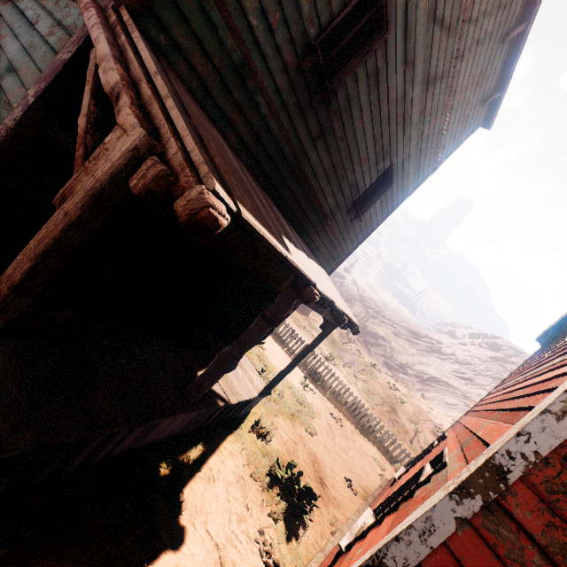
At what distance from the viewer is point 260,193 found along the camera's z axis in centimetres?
351

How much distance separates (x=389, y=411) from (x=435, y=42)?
20.2m

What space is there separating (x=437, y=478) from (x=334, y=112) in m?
5.15

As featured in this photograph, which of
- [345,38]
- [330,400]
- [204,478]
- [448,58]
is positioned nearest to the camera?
[345,38]

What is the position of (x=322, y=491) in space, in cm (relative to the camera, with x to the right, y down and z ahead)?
(98, 530, 723)

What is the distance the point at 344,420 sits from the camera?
1302 centimetres

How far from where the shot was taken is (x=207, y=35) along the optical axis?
2.91 metres

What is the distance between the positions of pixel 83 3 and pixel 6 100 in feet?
4.26

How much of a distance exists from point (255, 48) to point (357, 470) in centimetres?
1116

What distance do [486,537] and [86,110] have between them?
11.9 feet

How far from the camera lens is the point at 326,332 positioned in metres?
7.12

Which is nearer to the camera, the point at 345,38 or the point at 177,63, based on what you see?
the point at 177,63

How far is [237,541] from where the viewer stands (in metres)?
4.36

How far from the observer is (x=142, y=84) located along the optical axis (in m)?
1.87

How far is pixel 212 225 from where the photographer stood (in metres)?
1.46

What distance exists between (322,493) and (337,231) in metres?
6.78

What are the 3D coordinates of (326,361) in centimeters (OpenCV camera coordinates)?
(299, 540, 1975)

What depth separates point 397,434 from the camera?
58.7ft

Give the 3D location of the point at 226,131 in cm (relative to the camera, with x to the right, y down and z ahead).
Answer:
(-76, -201, 375)

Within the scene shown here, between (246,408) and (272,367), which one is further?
(272,367)

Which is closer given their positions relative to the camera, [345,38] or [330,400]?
[345,38]

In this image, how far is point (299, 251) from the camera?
12.6ft

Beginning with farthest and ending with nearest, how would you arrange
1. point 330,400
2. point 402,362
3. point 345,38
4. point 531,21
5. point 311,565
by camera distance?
point 402,362, point 330,400, point 531,21, point 345,38, point 311,565
